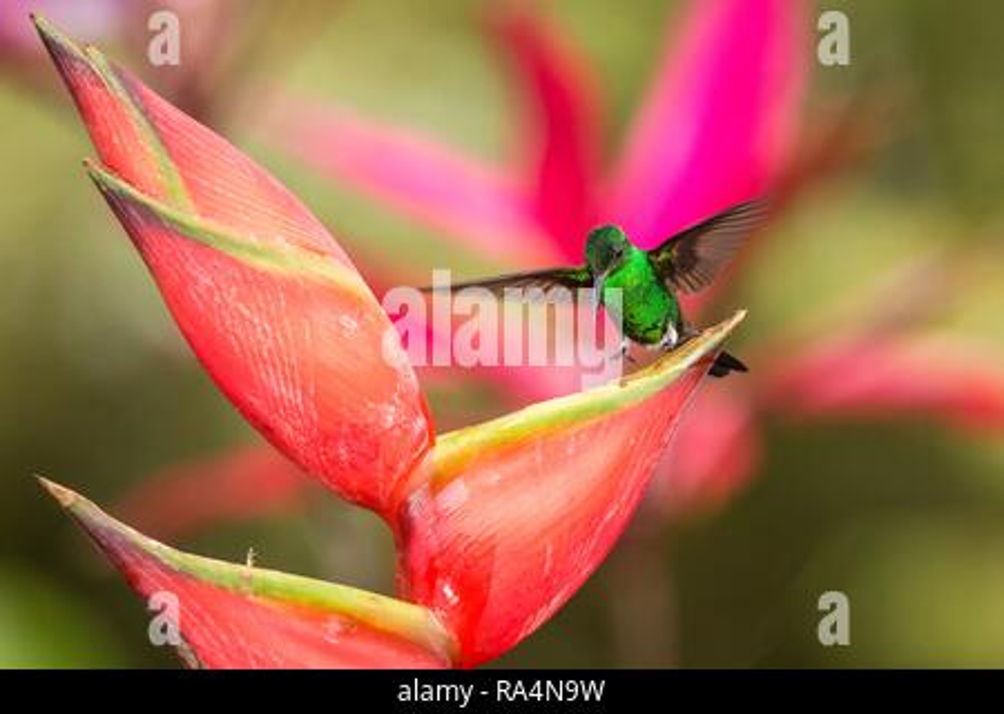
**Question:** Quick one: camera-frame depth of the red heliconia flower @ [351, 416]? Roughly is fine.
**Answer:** In camera coordinates, the red heliconia flower @ [351, 416] has a depth of 0.63 m.

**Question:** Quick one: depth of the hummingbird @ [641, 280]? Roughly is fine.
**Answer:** In camera coordinates, the hummingbird @ [641, 280] has a depth of 0.83 m.

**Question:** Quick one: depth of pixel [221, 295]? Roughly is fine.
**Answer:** In camera coordinates, pixel [221, 295] has a depth of 0.62 m.

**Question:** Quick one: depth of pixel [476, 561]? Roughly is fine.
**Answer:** In camera coordinates, pixel [476, 561] has a depth of 0.64 m.

